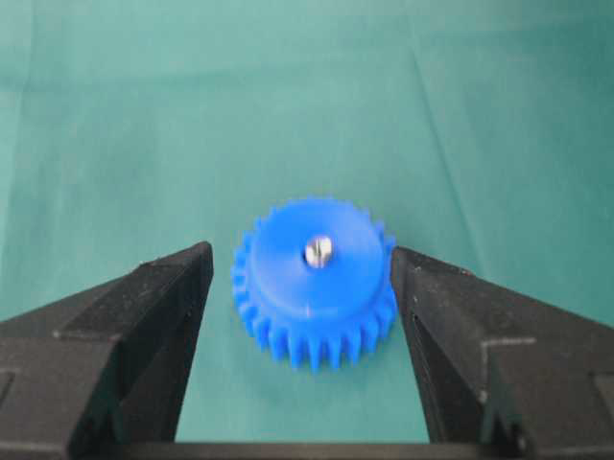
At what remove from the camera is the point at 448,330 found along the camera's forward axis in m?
0.12

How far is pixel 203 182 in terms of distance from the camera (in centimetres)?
34.4

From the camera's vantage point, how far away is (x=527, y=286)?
308 millimetres

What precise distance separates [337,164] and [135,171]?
0.369 ft

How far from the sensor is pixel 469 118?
14.17 inches

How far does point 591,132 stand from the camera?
352 millimetres

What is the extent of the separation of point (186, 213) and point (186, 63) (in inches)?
4.29

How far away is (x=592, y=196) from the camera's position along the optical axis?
0.33m

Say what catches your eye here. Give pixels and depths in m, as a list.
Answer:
- gear (316, 280): 0.266 m

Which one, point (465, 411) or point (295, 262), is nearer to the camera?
point (465, 411)

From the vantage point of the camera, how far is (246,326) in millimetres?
288

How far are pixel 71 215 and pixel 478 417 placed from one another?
0.28 m

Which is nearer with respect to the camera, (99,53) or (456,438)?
(456,438)

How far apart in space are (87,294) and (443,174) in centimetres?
26.0

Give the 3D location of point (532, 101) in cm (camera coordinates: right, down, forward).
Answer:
(13.4, -8.1, 36.4)

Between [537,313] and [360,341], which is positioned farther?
[360,341]

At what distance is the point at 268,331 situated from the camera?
0.28 m

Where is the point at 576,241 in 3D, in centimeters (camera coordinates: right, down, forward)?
(14.0, 0.1, 31.9)
